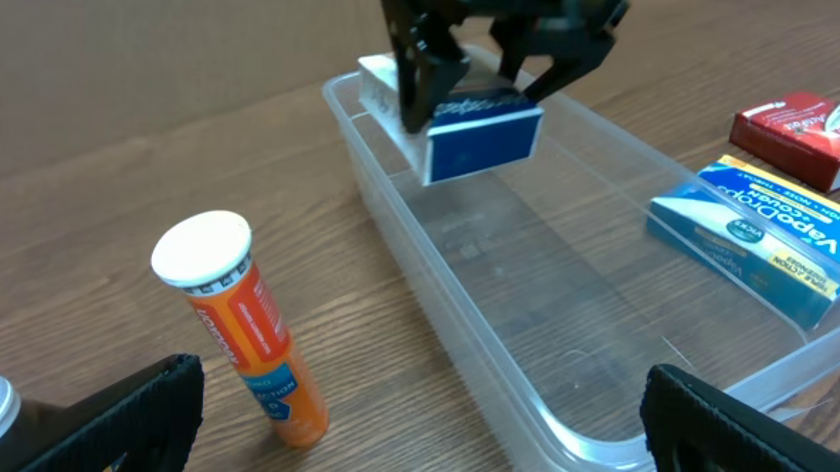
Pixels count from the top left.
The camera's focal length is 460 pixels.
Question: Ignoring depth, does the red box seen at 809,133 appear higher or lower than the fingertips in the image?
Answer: higher

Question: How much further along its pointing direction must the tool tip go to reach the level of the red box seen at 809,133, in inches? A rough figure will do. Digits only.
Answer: 11

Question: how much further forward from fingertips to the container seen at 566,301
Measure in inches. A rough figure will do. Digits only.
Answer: 7

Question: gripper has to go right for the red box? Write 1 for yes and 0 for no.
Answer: 1

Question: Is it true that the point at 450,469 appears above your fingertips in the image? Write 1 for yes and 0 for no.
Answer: 0

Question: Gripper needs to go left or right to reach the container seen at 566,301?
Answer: right

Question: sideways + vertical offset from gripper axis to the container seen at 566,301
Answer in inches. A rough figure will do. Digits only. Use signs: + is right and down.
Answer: [4, 4]

